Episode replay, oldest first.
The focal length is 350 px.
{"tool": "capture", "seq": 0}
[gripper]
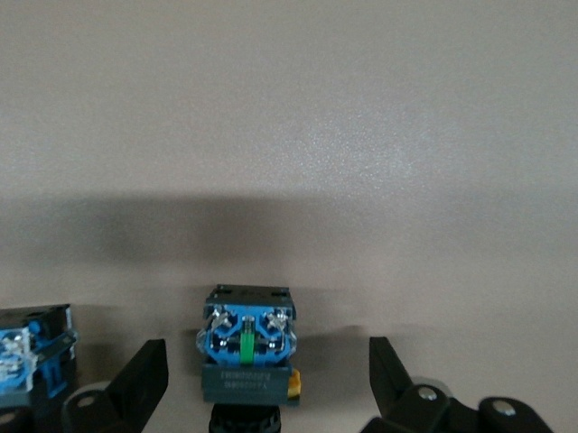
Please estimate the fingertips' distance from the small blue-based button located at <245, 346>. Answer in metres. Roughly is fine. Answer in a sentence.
Right now, the small blue-based button located at <245, 346> is 0.03 metres from the gripper tips.
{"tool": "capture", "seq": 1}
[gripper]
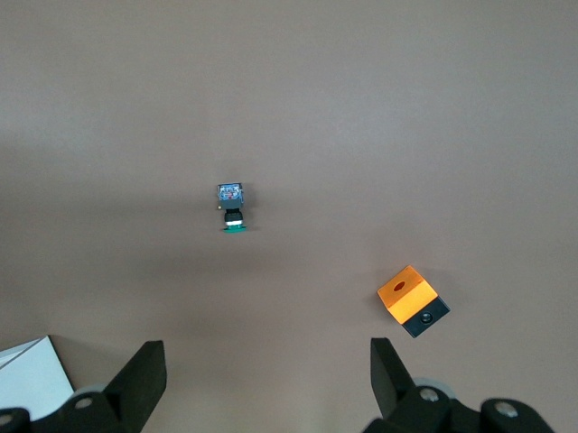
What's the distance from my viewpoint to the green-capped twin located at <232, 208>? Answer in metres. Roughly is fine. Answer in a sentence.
The green-capped twin located at <232, 208> lies at roughly 0.56 metres from the camera.
